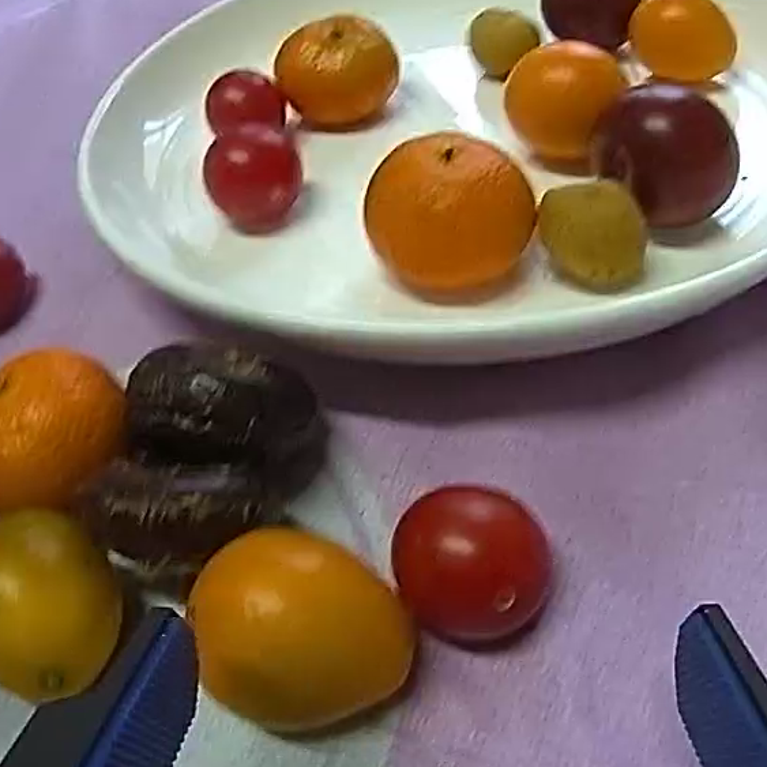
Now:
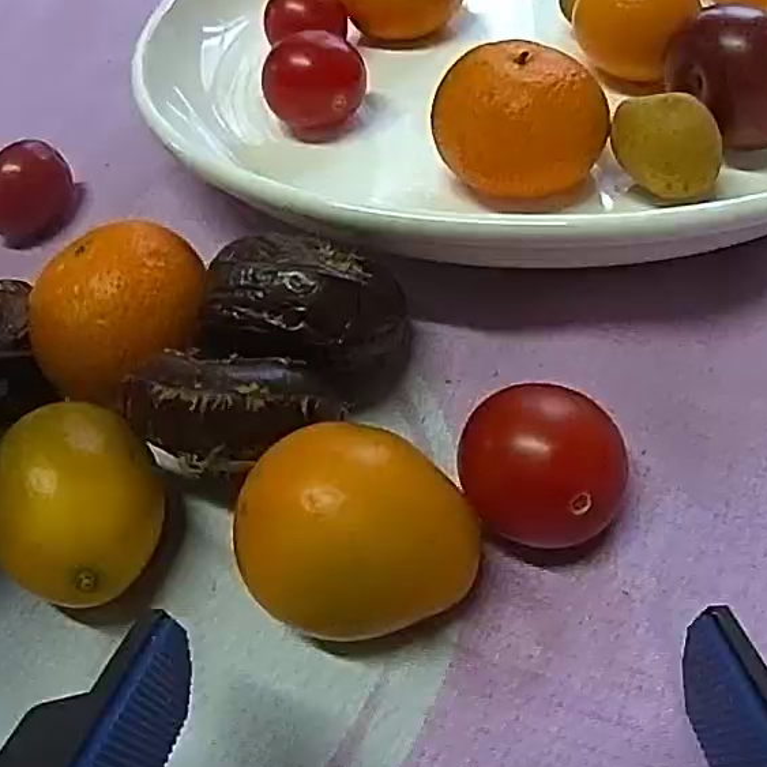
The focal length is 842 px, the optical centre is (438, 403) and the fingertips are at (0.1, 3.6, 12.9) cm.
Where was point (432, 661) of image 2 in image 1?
[374, 745]
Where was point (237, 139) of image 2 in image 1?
[178, 238]
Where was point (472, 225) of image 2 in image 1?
[399, 329]
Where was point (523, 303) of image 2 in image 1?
[457, 395]
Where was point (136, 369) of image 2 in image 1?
[87, 483]
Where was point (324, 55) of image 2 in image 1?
[260, 150]
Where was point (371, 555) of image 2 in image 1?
[313, 651]
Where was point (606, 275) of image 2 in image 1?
[535, 367]
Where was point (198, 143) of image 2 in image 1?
[139, 244]
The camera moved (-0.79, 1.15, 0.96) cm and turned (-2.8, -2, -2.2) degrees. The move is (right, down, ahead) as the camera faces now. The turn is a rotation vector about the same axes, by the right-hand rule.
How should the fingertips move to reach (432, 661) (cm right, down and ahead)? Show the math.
Match in image 1: (374, 745)
Lens distortion: too large to triangulate
Depth ≈ 14.3 cm
Right of the camera = (x - centre x) · depth / focal length = (432 - 438) · 14.3 / 842 = -0.1 cm
Down from the camera = (y - centre y) · depth / focal length = (661 - 403) · 14.3 / 842 = 4.4 cm
From the fingertips = (right, down, depth) - fingertips = (-0.1, 4.4, 14.3) - (0.1, 3.6, 12.9) = (-0.2, 0.8, 1.4) cm
Between the fingers? maybe
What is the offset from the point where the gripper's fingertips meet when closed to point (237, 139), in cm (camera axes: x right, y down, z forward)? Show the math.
Match in image 1: (178, 238)
Lens distortion: too large to triangulate
Depth ≈ 23.6 cm
Right of the camera ≈ -6.0 cm
Down from the camera ≈ -7.8 cm
From the fingertips = (right, down, depth) - fingertips = (-6.0, -7.8, 23.6) - (0.1, 3.6, 12.9) = (-6.1, -11.4, 10.7) cm
Between the fingers? no
